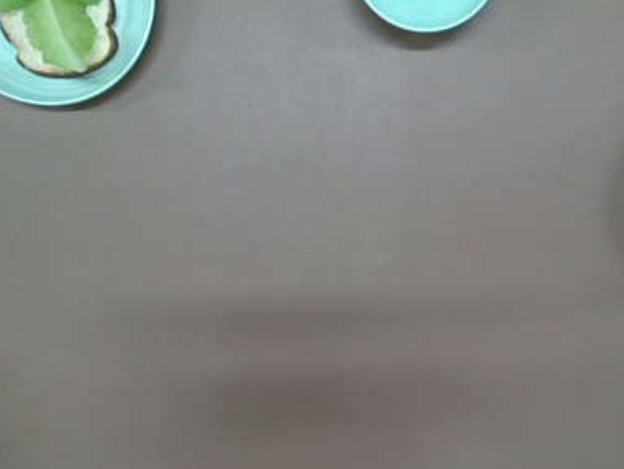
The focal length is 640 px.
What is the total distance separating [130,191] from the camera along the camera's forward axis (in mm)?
631

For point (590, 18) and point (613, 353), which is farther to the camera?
point (613, 353)

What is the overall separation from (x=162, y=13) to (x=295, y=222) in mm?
228

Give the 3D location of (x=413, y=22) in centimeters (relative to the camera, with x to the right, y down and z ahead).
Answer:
(9.4, -19.3, 58.6)

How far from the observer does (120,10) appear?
0.607 meters

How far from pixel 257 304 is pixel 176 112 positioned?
200 mm

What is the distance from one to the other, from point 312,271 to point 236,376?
0.439 feet

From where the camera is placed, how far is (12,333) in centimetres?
65.4

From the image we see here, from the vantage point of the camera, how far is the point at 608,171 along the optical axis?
0.609m

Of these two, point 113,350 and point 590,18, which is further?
point 113,350

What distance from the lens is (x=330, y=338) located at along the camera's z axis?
2.099ft

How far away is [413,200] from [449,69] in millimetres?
128

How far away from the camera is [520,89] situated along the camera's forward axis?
0.604 meters

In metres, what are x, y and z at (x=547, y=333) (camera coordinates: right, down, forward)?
(0.243, 0.102, 0.632)

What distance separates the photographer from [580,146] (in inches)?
23.92

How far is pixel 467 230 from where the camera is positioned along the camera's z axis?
2.040 ft

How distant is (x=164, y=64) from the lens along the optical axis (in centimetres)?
61.6

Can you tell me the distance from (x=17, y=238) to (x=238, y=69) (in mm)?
272

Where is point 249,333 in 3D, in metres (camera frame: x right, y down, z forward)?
(-0.062, 0.100, 0.642)

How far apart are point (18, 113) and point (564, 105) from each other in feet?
1.709
